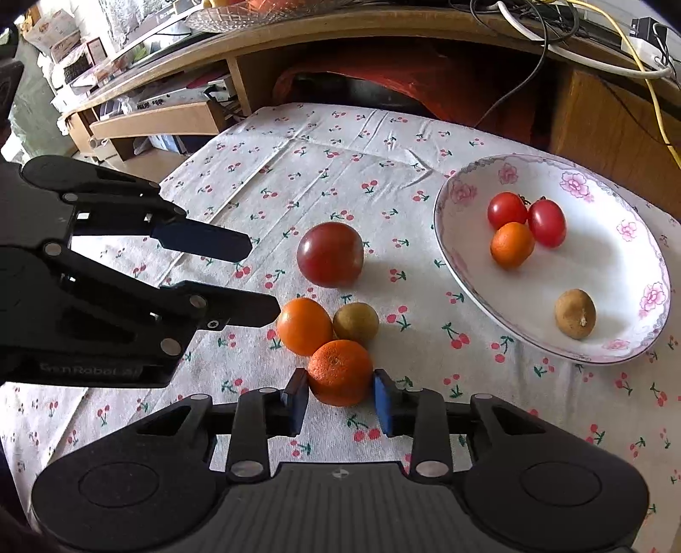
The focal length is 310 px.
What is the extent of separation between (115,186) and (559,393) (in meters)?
0.27

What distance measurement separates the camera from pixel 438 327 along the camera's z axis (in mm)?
182

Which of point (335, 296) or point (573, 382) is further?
point (335, 296)

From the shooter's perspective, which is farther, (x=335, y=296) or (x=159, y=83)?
(x=159, y=83)

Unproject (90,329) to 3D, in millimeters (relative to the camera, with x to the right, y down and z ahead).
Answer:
(-78, 9, 75)

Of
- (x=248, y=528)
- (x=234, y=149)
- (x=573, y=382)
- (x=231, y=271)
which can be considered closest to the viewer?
(x=248, y=528)

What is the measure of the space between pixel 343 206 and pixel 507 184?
0.14m

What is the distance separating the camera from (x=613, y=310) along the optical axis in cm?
15.3

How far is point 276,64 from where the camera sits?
0.36m

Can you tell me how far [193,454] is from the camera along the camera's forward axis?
0.186 feet

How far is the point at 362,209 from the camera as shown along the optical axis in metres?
0.25

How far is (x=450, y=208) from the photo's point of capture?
19.9 centimetres

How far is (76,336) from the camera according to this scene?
0.229ft

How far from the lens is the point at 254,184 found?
0.28m

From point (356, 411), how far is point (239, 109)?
0.44 m

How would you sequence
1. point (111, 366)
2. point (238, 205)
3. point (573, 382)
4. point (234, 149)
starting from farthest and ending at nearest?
point (234, 149) > point (238, 205) > point (573, 382) > point (111, 366)

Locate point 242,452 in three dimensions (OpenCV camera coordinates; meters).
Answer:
(-0.022, 0.035, 0.063)

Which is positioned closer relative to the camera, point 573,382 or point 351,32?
point 573,382

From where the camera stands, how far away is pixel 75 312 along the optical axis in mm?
72

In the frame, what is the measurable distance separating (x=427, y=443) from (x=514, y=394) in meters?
0.11

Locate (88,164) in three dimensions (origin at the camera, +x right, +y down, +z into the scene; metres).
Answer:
(-0.137, -0.074, 0.118)

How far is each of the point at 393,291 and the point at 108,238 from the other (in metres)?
0.31

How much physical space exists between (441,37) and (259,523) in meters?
0.37
